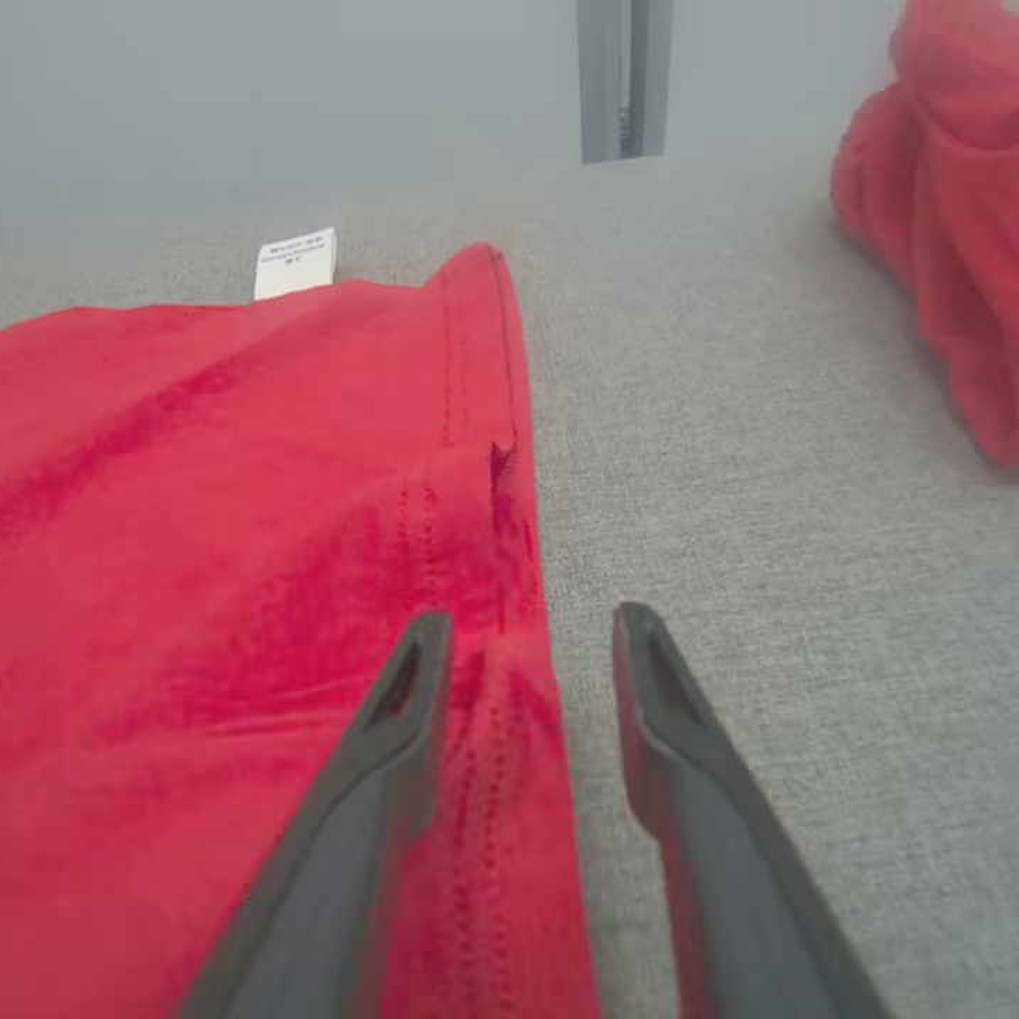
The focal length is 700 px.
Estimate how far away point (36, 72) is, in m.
0.482
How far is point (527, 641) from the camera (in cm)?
13.9
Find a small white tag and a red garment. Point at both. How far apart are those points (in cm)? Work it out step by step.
Small white tag: pixel (292, 259), depth: about 22.8 cm
Red garment: pixel (98, 525), depth: about 16.4 cm
Gap across the image: about 9.4 cm
Depth gap = 22.8 - 16.4 = 6.4 cm
Straight-line distance = sqrt(gap across the image^2 + depth gap^2) = sqrt(9.4^2 + 6.4^2) = 11.4 cm
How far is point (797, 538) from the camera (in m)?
0.151
